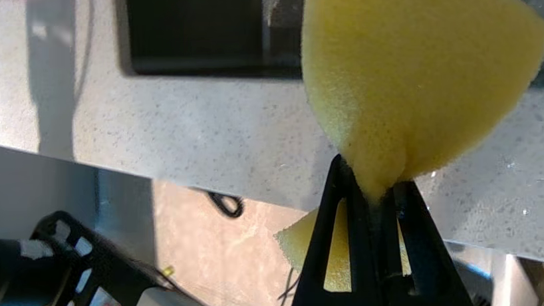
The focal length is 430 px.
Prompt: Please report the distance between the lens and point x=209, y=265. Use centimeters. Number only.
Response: 174.6

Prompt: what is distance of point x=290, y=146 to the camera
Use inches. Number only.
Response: 13.2

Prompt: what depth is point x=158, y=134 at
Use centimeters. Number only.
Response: 43.2

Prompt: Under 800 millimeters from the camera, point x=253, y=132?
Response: yes

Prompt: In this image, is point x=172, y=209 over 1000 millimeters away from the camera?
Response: yes

